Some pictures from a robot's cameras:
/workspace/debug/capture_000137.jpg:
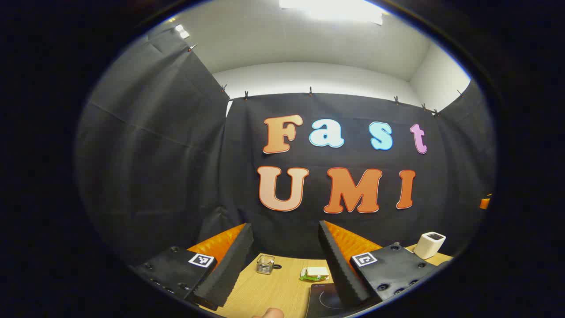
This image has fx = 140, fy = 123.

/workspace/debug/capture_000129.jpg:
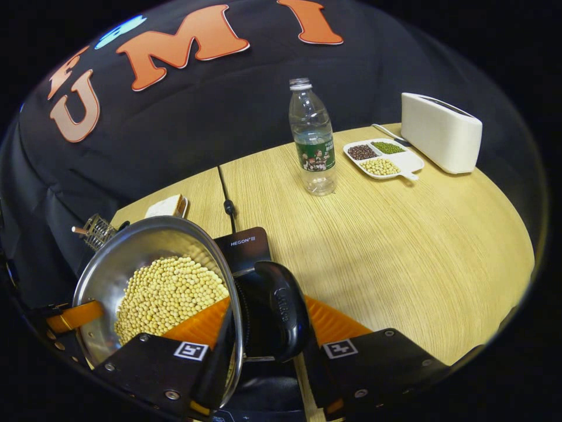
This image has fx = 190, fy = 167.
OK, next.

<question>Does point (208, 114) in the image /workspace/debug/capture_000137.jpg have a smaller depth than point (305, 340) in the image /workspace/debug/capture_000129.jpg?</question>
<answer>No</answer>
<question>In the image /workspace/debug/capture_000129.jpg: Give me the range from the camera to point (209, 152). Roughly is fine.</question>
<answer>523 mm</answer>
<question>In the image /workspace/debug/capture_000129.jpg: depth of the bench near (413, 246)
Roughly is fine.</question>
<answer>216 mm</answer>
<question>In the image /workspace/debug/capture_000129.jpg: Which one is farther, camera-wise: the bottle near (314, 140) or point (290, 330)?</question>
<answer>The bottle near (314, 140)</answer>
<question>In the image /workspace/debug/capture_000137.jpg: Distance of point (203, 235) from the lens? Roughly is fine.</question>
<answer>690 mm</answer>
